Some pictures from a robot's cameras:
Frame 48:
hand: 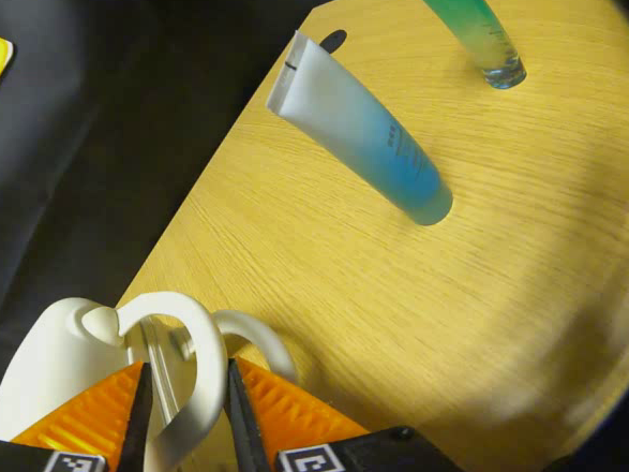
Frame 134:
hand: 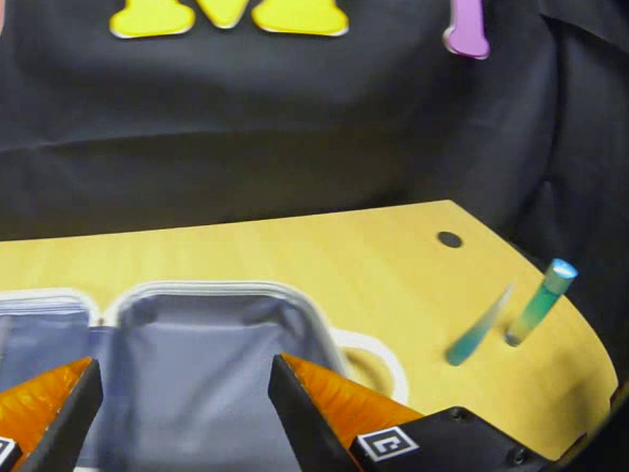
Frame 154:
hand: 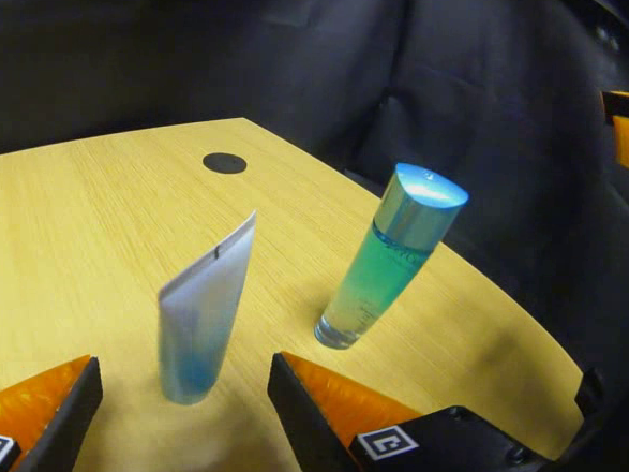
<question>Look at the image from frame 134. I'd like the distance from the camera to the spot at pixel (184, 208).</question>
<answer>45.4 centimeters</answer>
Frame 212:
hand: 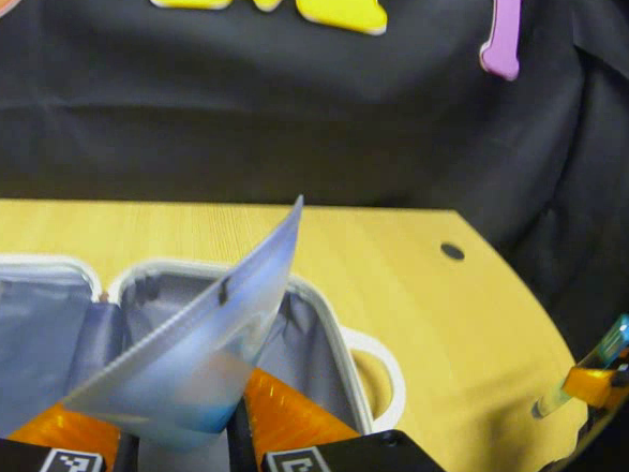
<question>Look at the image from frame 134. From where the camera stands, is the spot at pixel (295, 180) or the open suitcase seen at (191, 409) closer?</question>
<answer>The open suitcase seen at (191, 409)</answer>
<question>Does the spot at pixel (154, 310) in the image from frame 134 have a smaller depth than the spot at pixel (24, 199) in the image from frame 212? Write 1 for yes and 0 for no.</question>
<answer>1</answer>
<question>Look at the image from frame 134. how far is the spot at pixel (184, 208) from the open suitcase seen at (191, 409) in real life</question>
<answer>31.4 centimeters</answer>
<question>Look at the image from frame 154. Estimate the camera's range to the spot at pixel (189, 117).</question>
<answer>40.9 centimeters</answer>
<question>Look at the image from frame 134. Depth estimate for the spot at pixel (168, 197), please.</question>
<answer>43.4 centimeters</answer>
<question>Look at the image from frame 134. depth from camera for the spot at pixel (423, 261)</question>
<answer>52.1 centimeters</answer>
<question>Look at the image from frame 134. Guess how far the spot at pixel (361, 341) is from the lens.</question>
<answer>33.2 centimeters</answer>
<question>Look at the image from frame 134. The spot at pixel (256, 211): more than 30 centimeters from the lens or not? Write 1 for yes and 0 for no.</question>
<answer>1</answer>
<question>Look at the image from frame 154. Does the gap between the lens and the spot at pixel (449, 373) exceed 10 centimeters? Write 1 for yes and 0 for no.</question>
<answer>1</answer>
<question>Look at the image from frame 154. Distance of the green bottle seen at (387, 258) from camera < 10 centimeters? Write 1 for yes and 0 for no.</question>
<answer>0</answer>
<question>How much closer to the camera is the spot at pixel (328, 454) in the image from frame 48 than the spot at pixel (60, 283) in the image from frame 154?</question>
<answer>11.1 centimeters</answer>
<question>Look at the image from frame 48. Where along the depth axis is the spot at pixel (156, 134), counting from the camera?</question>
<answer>35.1 centimeters</answer>
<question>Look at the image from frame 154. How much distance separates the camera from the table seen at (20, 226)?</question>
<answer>19.7 centimeters</answer>
